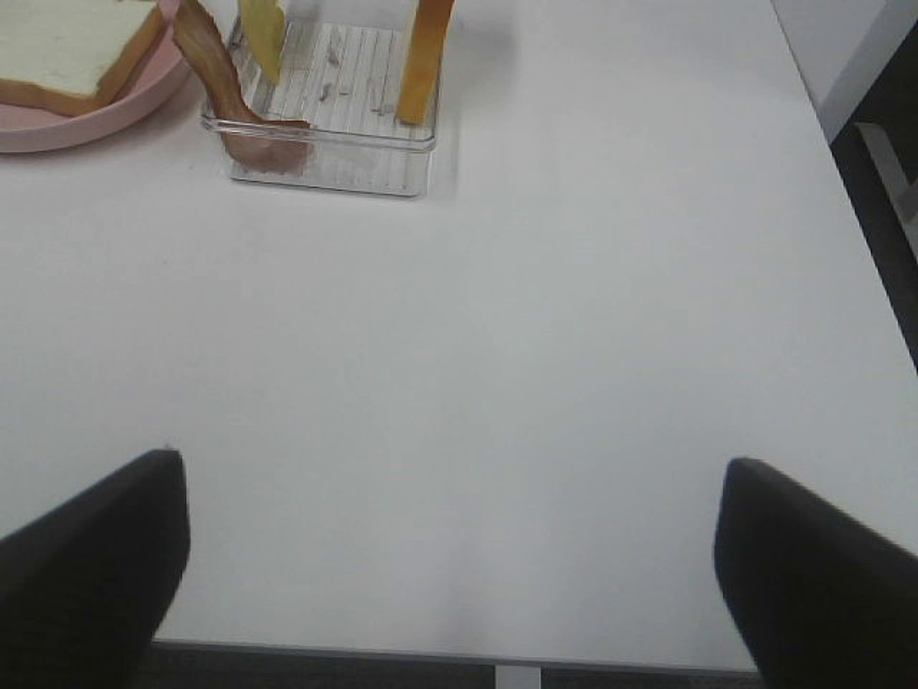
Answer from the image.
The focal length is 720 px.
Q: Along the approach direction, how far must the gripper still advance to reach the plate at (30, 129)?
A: 32.5 cm
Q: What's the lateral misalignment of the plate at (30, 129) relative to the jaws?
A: left: 23.6 cm
